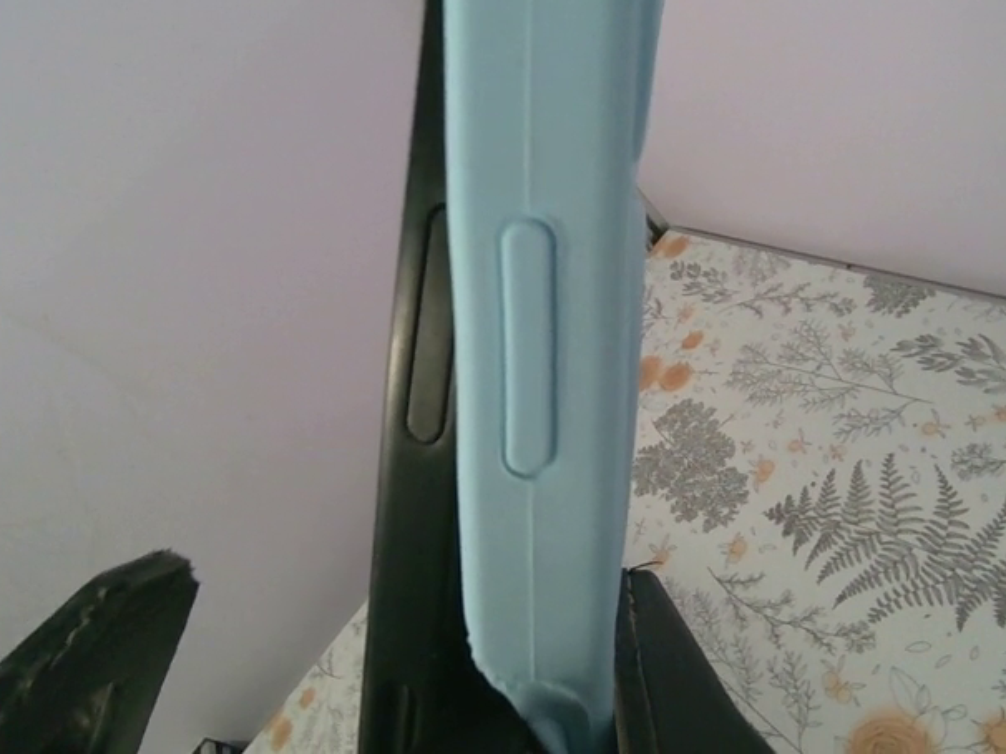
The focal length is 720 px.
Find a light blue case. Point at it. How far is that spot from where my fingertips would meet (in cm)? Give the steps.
Where the fingertips would meet: pixel (590, 615), depth ≈ 9.5 cm
Light blue case: pixel (550, 15), depth ≈ 4.6 cm
Forward = object depth − fingertip depth = 4.6 − 9.5 = -4.9 cm
Right of the fingertips ≈ -0.4 cm
Down from the fingertips ≈ -5.6 cm
Total distance = √(forward² + right² + down²) = √((-4.9)² + (-0.4)² + (-5.6)²) = 7.5 cm
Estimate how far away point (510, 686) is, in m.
0.062
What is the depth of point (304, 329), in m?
0.669
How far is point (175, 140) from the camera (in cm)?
57.6
